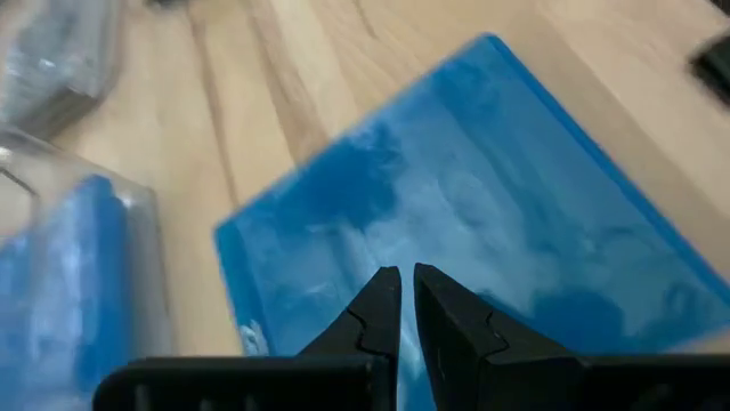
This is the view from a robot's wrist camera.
From where this photo was taken, how far away is the spot at pixel <134, 143>? In inches, please. Answer in JSON.
Answer: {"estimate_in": 10.8}
From where this photo was taken, how far away is the spot at pixel <335, 307>? In inches, please. Answer in JSON.
Answer: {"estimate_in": 6.2}
From where this photo was taken, how far away is the spot at pixel <123, 351>? In inches, please. Answer in JSON.
Answer: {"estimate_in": 7.9}
From where this photo was taken, how far away is the spot at pixel <98, 122>? In inches, please. Answer in JSON.
Answer: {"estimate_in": 12.0}
From where this photo was taken, how far away is the spot at pixel <333, 174>? In inches, please. Answer in JSON.
Answer: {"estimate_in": 7.0}
